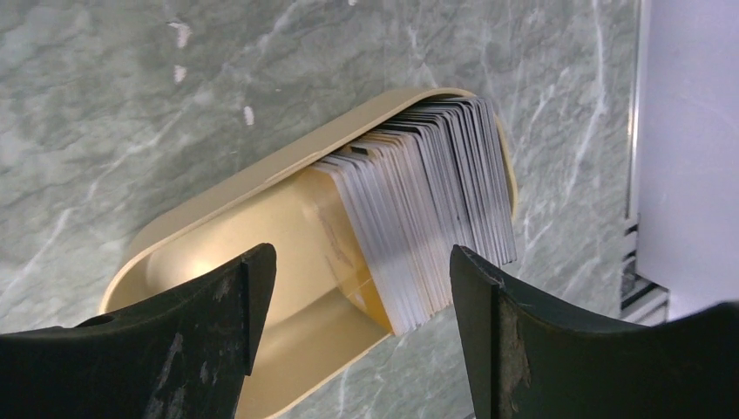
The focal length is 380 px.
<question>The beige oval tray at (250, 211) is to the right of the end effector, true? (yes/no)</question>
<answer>no</answer>
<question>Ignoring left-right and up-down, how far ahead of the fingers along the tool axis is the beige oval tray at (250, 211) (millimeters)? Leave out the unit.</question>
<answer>36</answer>
